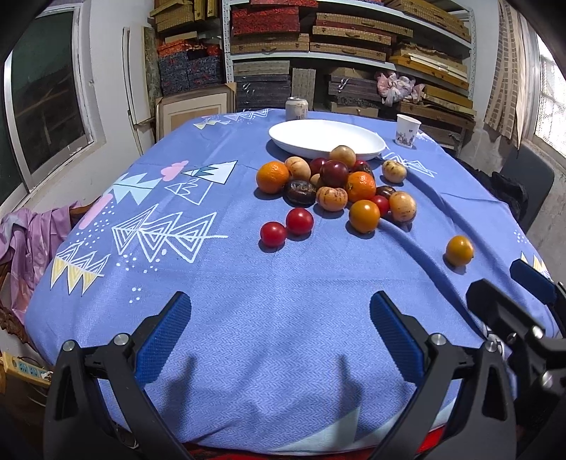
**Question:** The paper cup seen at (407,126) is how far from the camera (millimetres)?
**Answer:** 448 mm

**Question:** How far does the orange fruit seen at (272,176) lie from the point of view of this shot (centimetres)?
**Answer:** 28.5 cm

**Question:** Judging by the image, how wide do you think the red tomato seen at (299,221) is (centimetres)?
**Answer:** 3.1 cm

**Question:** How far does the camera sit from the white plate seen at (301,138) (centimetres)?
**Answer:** 47.7 cm

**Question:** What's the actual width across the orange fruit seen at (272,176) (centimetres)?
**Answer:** 4.1 cm

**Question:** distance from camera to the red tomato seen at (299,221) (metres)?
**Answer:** 0.236 m

